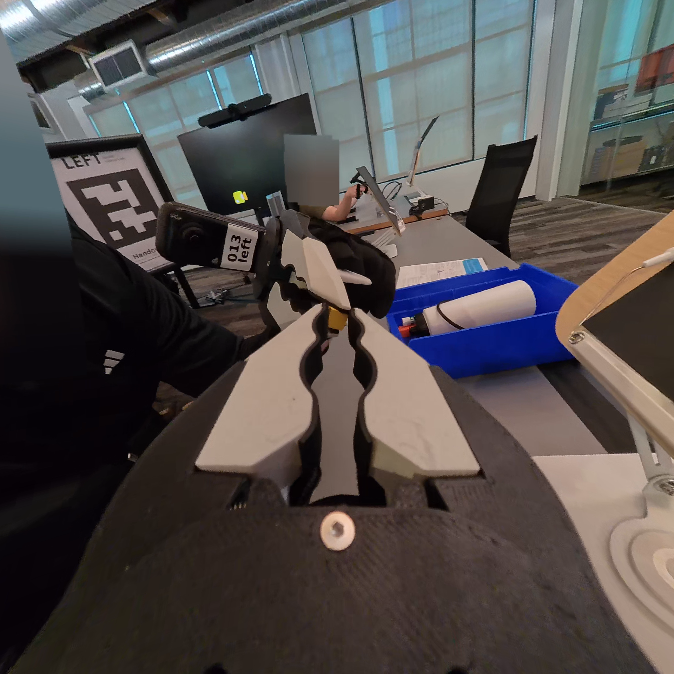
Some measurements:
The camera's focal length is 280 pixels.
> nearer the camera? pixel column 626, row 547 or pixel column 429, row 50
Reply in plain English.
The closer one is pixel column 626, row 547.
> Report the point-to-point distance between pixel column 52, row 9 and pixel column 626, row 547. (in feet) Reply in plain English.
Roughly 14.9 ft in a straight line.
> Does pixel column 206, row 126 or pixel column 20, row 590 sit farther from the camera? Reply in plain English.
I'd go with pixel column 206, row 126.
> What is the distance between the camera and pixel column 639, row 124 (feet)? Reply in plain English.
Its depth is about 11.5 ft.
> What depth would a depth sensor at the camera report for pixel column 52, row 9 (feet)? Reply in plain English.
Pixel column 52, row 9 sits about 7.9 ft away.
